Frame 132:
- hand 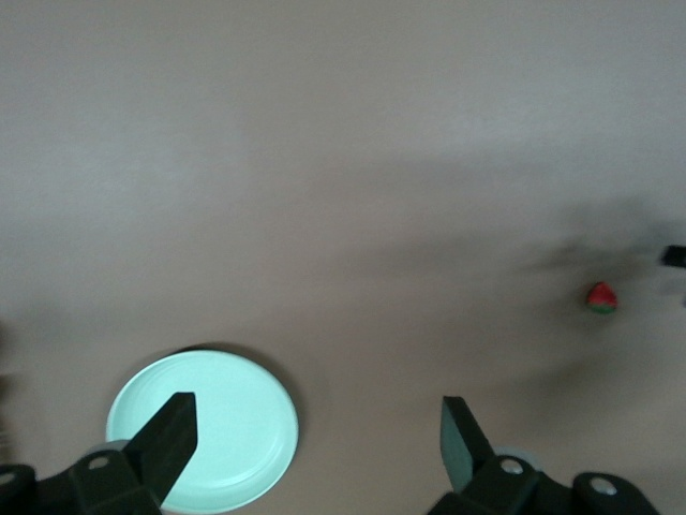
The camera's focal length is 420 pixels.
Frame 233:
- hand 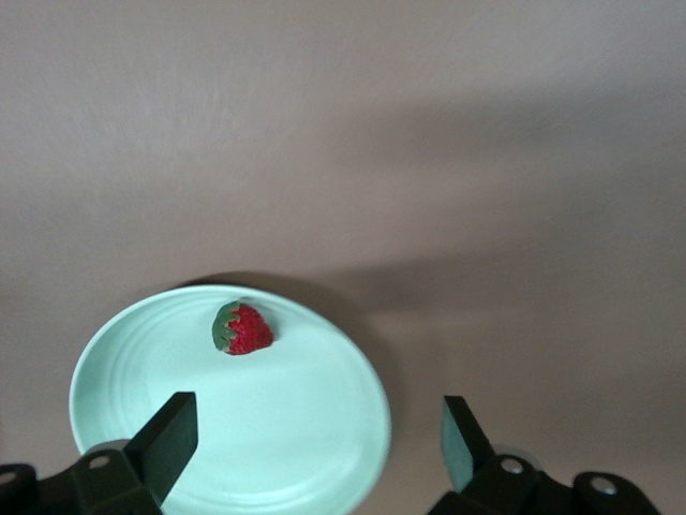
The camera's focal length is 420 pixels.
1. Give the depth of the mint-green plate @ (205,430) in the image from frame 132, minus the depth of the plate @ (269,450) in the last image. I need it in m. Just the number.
0.179
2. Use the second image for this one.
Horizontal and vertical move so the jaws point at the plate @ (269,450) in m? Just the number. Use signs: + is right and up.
[-0.044, -0.080]
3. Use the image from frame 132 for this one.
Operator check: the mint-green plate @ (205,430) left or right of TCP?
left
